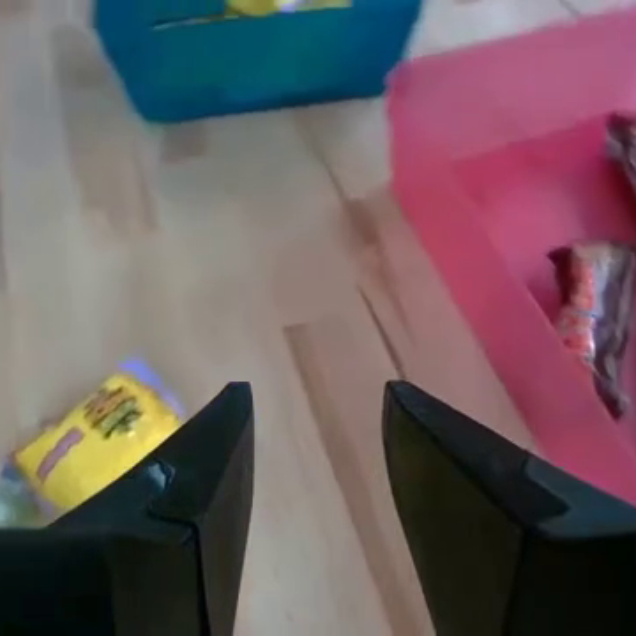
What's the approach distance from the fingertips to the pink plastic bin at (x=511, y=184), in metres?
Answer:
0.229 metres
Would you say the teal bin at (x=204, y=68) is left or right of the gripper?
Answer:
left
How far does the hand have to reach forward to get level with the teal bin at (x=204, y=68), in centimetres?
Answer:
26.0 centimetres
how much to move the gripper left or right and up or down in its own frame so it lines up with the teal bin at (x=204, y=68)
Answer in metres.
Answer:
left by 0.053 metres, up by 0.073 metres
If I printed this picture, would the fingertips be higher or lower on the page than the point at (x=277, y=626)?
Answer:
higher
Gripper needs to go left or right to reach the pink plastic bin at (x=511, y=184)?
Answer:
right
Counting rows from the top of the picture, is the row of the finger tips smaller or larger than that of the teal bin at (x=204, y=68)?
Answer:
larger
